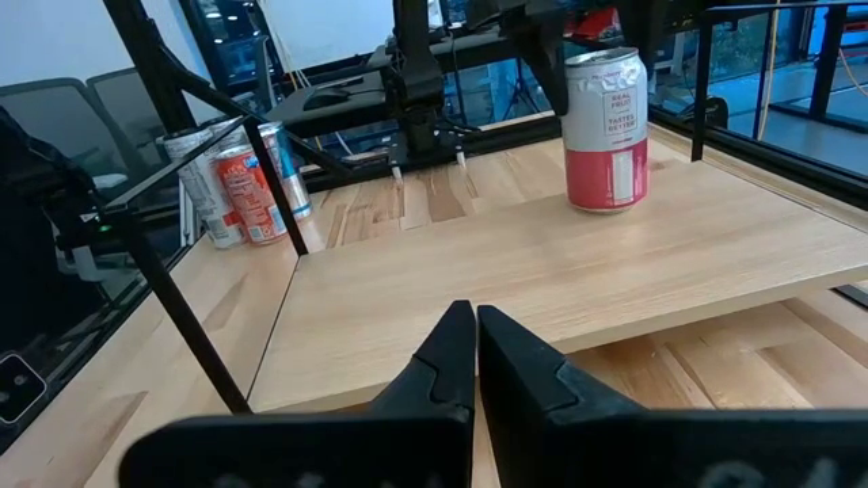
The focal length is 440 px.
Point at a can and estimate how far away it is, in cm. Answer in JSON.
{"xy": [604, 122], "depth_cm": 33.0}
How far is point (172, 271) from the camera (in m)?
0.569
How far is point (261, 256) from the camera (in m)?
0.550
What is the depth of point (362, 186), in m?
0.718
